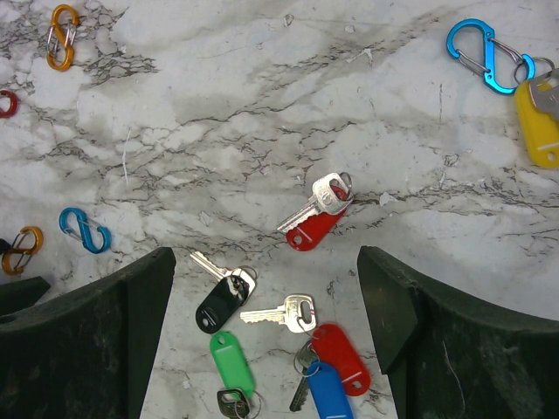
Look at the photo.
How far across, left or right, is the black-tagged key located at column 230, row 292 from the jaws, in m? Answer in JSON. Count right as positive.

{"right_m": -0.028}

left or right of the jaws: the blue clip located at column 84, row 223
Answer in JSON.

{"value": "left"}

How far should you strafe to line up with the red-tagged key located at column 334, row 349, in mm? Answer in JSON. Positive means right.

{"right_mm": 40}

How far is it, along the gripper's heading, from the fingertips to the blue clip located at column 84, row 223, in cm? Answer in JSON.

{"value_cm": 8.5}

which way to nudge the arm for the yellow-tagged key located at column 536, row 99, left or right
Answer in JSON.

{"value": "right"}

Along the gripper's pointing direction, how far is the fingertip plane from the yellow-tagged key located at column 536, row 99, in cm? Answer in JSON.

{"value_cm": 7.6}

